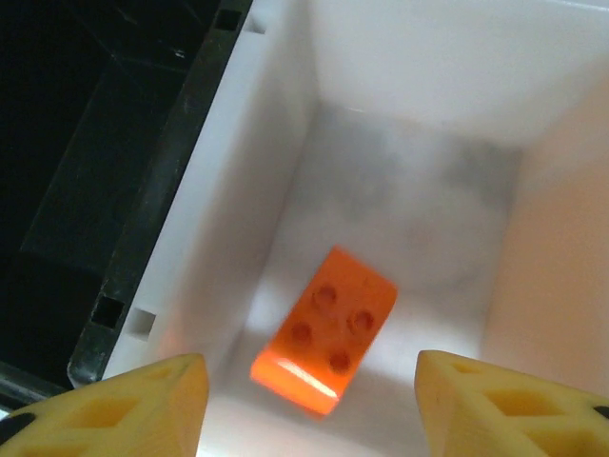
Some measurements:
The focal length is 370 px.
The image puts the orange brick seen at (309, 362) at a depth of five inches.
